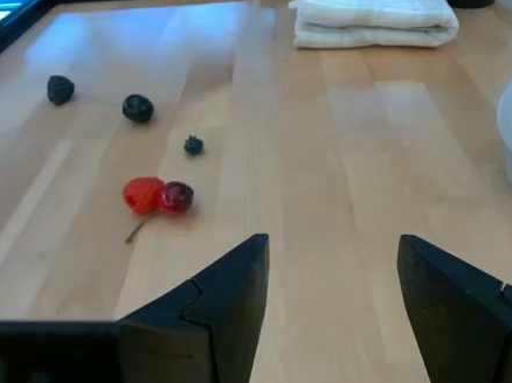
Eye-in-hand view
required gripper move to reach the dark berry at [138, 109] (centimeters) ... 14.9 to the left, then 0.7 up, then 22.6 forward
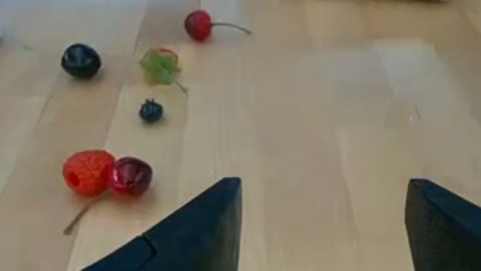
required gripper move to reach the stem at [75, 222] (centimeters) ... 11.5 to the left, then 7.8 down, then 11.2 forward
